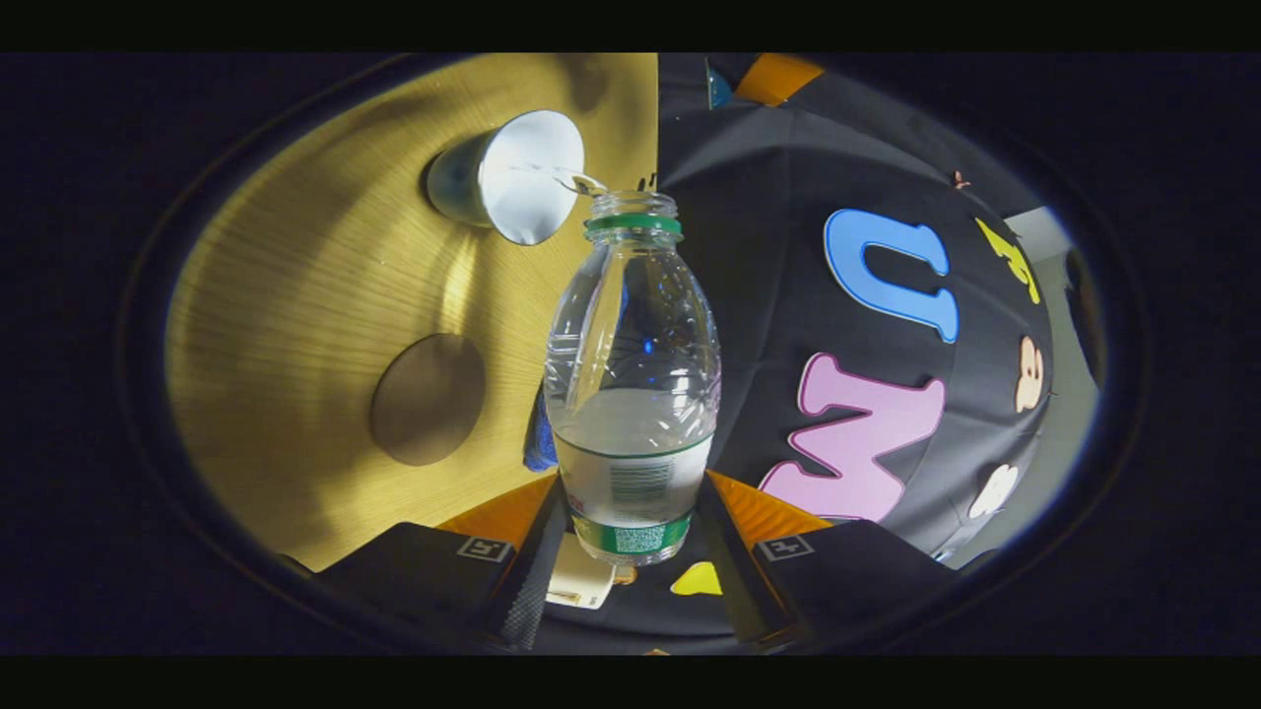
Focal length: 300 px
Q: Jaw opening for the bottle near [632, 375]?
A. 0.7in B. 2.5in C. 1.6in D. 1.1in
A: B.
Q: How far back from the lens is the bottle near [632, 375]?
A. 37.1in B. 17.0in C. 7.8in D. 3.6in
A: D.
